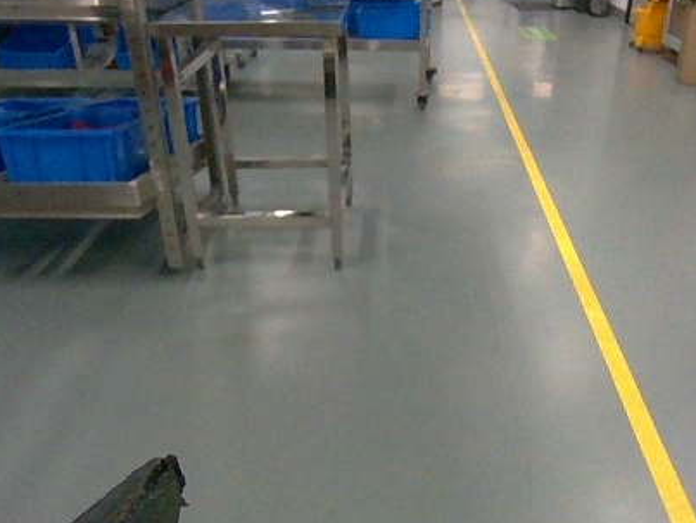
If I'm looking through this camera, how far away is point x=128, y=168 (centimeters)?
It's about 214.1 cm away.

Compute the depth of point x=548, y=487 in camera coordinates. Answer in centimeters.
139.9 cm, roughly.

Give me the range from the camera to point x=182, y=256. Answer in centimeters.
Roughly 231.2 cm.

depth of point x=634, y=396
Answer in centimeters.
The depth is 166.4 cm.

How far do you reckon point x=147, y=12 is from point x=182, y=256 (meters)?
Around 0.753 m.

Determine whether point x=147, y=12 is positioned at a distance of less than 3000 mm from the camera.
Yes

